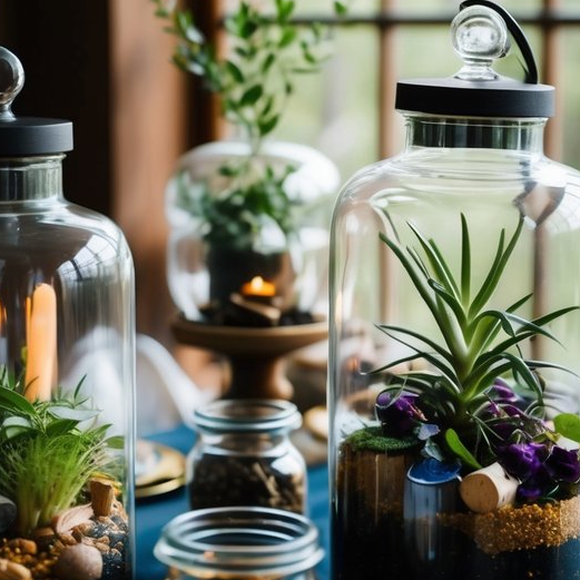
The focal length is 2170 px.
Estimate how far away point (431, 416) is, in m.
1.121
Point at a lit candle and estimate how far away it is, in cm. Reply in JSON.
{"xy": [41, 343], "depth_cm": 111.5}
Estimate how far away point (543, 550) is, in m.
1.109
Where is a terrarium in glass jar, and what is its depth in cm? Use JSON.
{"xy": [470, 369], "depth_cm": 112.6}
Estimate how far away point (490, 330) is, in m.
1.129
